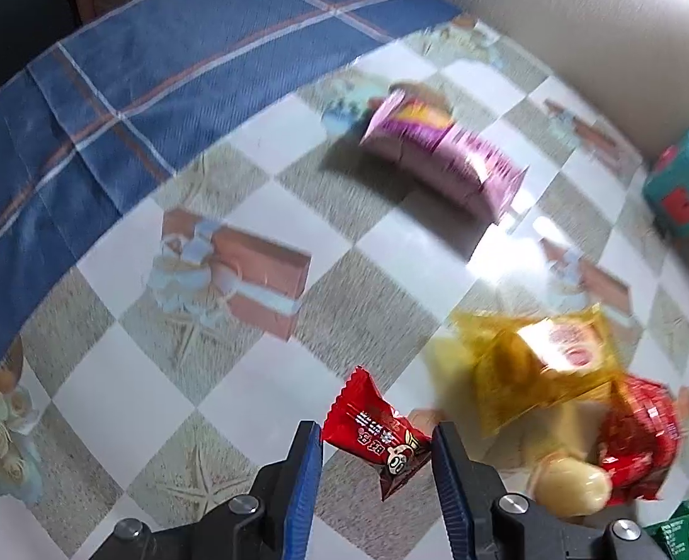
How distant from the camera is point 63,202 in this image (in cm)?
20.2

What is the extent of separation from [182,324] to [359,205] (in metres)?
0.121

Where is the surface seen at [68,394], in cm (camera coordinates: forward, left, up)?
(16.3, 15.0, -5.5)

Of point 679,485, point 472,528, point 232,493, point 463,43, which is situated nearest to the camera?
point 472,528

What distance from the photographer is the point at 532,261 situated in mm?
234

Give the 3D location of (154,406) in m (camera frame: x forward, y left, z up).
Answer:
(0.170, 0.097, -0.060)

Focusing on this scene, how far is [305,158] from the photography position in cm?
23.6

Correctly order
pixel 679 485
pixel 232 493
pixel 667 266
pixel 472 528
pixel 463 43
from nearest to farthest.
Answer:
pixel 472 528
pixel 232 493
pixel 679 485
pixel 667 266
pixel 463 43

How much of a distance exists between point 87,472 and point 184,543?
0.461 feet

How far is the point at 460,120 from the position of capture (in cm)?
27.2

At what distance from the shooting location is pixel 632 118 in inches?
11.87

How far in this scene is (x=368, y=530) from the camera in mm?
162

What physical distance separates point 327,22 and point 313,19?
1.3 cm

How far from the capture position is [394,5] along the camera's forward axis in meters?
0.332

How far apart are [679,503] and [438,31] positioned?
1.579 ft

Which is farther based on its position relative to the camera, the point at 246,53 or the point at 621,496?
the point at 246,53

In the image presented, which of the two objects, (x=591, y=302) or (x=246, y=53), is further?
(x=246, y=53)

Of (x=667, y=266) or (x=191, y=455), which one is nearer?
(x=191, y=455)

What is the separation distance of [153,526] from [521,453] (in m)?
0.204

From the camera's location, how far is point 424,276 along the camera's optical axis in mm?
218

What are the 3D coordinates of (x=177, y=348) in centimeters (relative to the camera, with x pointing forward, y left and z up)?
(18.2, 8.5, -3.3)

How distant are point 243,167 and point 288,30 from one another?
0.165 metres

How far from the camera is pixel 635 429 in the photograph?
0.170 meters
